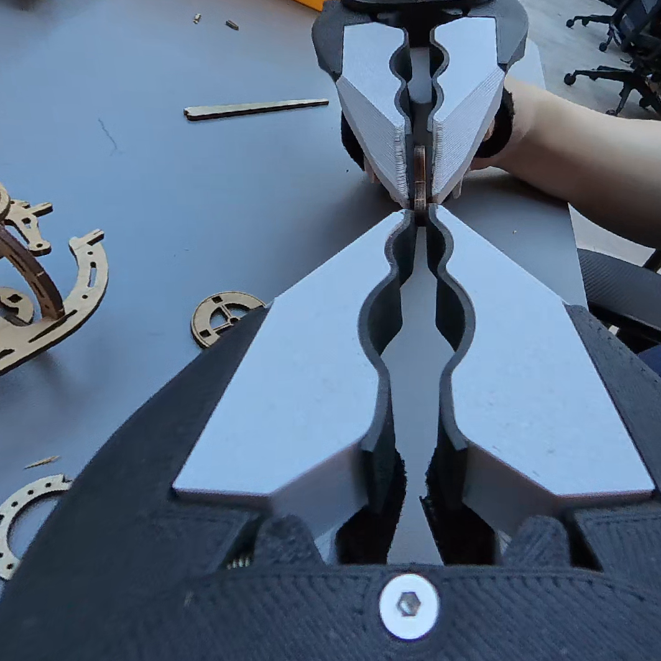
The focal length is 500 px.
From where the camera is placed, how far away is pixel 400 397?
0.664 ft

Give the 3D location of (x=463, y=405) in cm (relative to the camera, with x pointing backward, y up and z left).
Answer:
(-7.6, -1.1, -2.1)

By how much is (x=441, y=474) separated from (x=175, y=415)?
0.125 m

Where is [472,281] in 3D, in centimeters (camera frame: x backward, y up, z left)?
(-9.8, 1.0, -3.0)

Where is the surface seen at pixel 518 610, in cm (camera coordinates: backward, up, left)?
(-5.2, -2.8, -1.9)

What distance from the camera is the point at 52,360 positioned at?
7.19 inches

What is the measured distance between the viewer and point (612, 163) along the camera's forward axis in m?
0.301

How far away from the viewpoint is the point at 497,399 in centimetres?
7.6

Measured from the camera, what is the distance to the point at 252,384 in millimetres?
86

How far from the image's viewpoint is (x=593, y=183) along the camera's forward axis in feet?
1.013

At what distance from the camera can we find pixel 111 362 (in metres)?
0.186

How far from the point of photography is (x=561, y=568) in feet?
0.181

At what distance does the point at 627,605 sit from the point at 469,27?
200 mm

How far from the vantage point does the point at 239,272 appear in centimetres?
22.2
